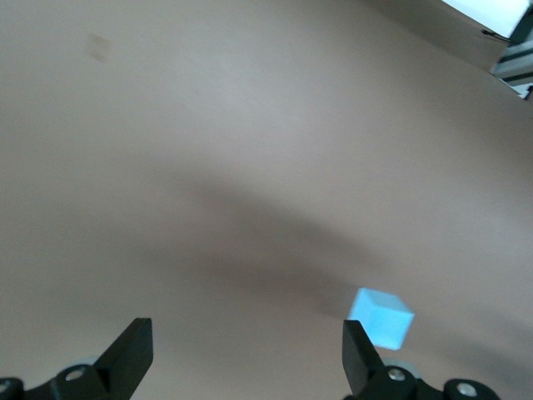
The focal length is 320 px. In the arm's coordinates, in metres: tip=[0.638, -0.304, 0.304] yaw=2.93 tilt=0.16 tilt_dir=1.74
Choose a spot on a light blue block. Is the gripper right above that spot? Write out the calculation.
Light blue block: pixel (386, 317)
Spot straight below the gripper: (248, 194)
Gap right in the picture ≈ 0.193 m
Gap up in the picture ≈ -0.172 m
Picture right, in the arm's axes = (cos(yaw), sin(yaw)) = (cos(2.93), sin(2.93)) = (-0.978, 0.210)
Picture up, in the arm's axes = (-sin(yaw), cos(yaw)) = (-0.210, -0.978)
Move = gap right · picture right + gap up · picture up = 0.193 · (-0.978, 0.210) + (-0.172) · (-0.210, -0.978) = (-0.153, 0.209) m
Target = tip + move = (0.638, -0.304) + (-0.153, 0.209) = (0.485, -0.095) m
Length of the move = √((-0.153)² + 0.209²) = 0.259 m
Lined up (within 0.02 m)? 0.259 ≥ 0.02, so no
